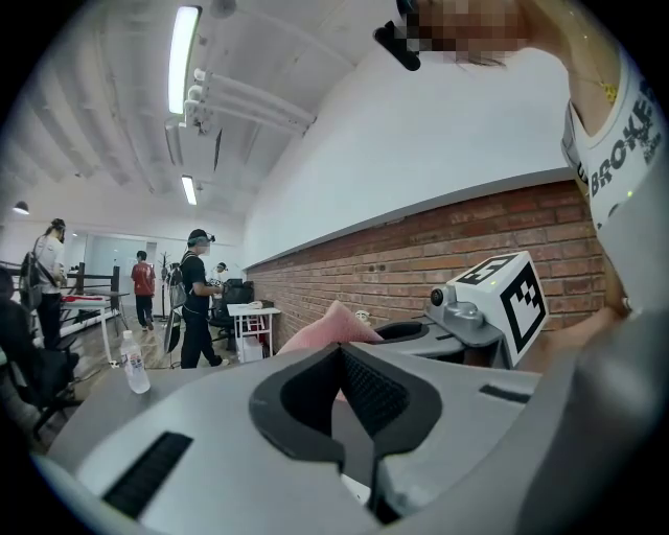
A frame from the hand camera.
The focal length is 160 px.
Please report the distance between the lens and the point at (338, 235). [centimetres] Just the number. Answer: 100.0
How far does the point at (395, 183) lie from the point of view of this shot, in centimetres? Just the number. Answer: 62.1
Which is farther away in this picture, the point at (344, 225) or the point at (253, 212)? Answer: point at (253, 212)
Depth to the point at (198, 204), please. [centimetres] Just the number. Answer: 331.8
